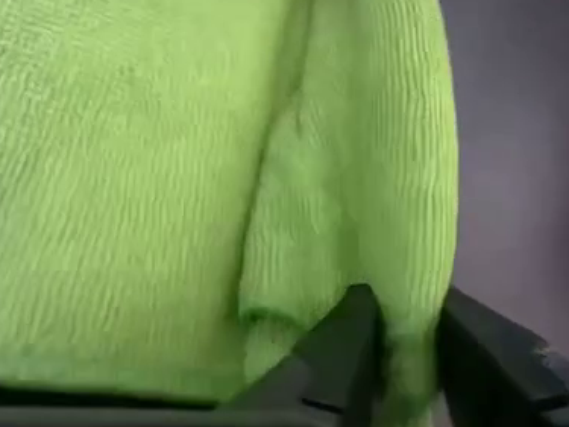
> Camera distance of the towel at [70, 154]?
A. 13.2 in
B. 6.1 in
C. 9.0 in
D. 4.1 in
D
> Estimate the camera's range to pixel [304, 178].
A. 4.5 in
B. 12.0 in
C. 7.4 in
A
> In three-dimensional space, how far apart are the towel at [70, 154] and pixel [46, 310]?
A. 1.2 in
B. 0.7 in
A
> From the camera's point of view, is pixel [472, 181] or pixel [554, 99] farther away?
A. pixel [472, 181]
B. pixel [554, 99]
B
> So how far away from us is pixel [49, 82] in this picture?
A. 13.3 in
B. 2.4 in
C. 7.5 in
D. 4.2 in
D
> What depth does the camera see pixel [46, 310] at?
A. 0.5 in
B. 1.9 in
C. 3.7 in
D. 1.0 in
C
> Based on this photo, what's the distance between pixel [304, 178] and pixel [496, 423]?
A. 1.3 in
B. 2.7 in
B
